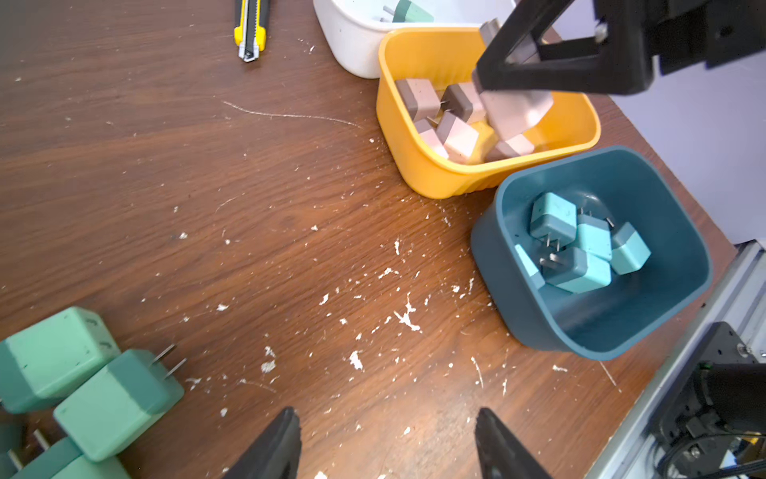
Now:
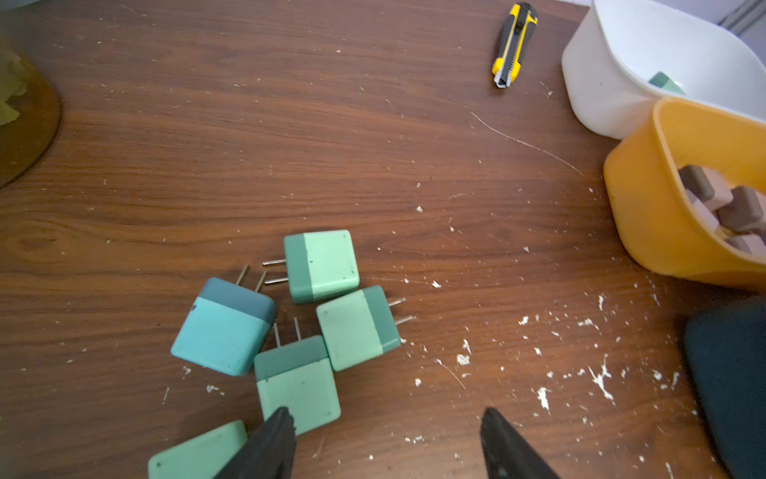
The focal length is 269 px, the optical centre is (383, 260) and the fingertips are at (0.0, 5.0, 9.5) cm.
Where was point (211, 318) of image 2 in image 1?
out of view
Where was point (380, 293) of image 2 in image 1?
[130, 358]
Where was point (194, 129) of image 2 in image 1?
out of view
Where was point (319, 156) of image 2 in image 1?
[31, 225]
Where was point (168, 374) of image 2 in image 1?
out of view
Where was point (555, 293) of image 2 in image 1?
[352, 259]
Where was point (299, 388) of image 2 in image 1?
out of view
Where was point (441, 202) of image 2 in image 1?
[208, 217]
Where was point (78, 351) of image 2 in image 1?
out of view
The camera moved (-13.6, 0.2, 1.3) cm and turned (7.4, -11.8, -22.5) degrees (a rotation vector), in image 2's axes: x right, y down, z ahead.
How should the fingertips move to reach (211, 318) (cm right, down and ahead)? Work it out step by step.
In image 1: out of view, so can't triangulate
Depth ≈ 15.8 cm
Right of the camera ≈ -10.1 cm
Down from the camera ≈ 3.2 cm
Offset = (right, down, depth) - fingertips = (-10.1, 3.2, 15.8) - (0.0, 5.0, 9.5) = (-10.1, -1.8, 6.3) cm
Between the fingers? no
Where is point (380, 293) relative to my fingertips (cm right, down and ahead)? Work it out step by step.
In image 1: (130, 358)
Lens distortion: small
Corrected for the turn = (130, 358) rotated by (-7.4, 11.8, 22.5) degrees = (192, 296)
Parallax in x = 192 - 380 = -188 px
Pixels from centre = 192 - 383 = -191 px
Depth = (focal length * move right - pixels from centre * move ahead) / parallax = (269 * (-13.6) - (-191) * 1.3) / (-188) = (-3658.4 - (-248.3)) / (-188) = -3410.1 / (-188) = 18.1 cm
Right of the camera = (x - centre x) * depth / focal length = (380 - 383) * 18.1 / 269 = -0.2 cm
Down from the camera = (y - centre y) * depth / focal length = (293 - 260) * 18.1 / 269 = 2.2 cm
Offset = (right, down, depth) - fingertips = (-0.2, 2.2, 18.1) - (0.0, 5.0, 9.5) = (-0.2, -2.8, 8.6) cm
Between the fingers? no
